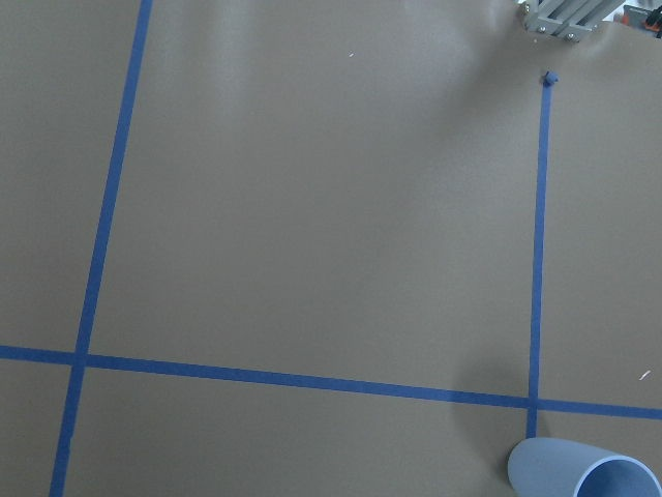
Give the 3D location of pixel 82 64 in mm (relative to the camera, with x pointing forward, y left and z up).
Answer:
(415, 215, 161)

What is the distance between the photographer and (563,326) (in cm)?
46.3

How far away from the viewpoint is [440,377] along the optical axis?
0.435 meters

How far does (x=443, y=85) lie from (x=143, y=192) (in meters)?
0.299

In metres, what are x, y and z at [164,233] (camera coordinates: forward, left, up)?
(0.409, 0.142, 0.015)

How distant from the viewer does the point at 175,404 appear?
39.4 centimetres

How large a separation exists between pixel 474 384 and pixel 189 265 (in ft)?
0.905

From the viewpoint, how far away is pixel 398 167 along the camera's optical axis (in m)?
0.454

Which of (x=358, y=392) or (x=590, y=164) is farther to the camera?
(x=590, y=164)

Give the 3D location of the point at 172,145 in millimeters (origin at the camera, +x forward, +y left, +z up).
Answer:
(419, 139, 92)

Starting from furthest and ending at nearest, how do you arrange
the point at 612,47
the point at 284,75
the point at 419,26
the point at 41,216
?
the point at 612,47 → the point at 419,26 → the point at 284,75 → the point at 41,216

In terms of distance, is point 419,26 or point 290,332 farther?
point 419,26

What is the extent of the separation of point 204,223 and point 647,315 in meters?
0.440

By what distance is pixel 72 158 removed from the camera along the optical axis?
40.4 cm

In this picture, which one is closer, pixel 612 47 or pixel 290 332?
pixel 290 332

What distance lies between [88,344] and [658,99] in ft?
2.002

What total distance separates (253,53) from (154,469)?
368 mm

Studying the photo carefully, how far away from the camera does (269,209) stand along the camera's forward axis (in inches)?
16.82

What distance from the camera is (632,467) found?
1.176 feet

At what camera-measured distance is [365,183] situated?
0.446m

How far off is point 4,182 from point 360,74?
0.323m

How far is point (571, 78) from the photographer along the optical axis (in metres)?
0.499

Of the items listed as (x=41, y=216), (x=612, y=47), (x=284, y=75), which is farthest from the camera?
(x=612, y=47)
